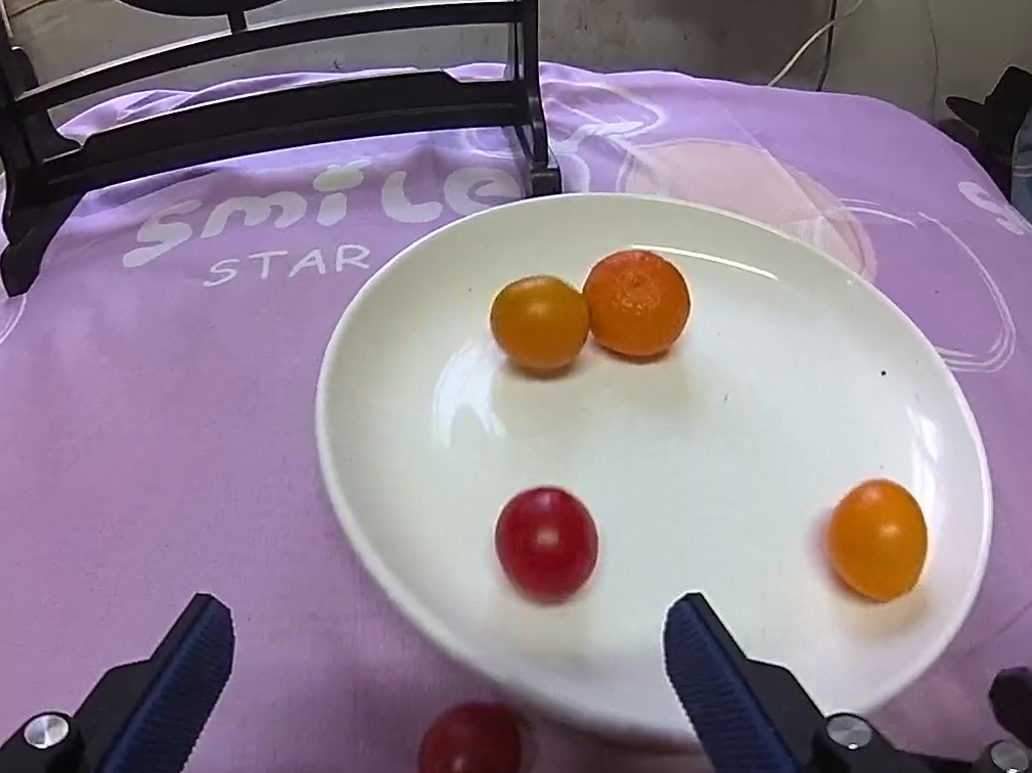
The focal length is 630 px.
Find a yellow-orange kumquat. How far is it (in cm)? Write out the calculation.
Location: (539, 324)
Edge pixels: (539, 275), (539, 376)
Apparent span = 376 - 275 = 101 px
Physical span ~ 3.9 cm
Distance from the camera = focal length * physical span / apparent span = 630 * 3.9 / 101 = 24.3 cm
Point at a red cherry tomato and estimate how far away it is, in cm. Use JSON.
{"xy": [546, 544], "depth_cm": 17.1}
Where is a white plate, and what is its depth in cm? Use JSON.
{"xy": [635, 619], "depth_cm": 18.0}
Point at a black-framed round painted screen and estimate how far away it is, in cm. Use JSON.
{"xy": [253, 104], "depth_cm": 34.4}
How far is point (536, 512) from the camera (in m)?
0.173
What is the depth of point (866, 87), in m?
0.835
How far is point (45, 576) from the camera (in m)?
0.201
